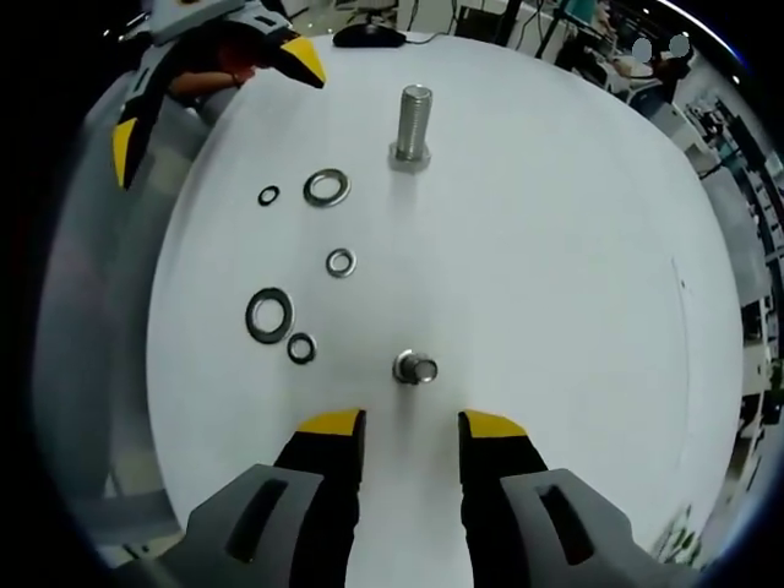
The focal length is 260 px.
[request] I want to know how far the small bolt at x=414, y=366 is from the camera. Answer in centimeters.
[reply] 14.3 cm.
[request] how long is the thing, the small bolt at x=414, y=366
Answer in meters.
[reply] 0.025 m.
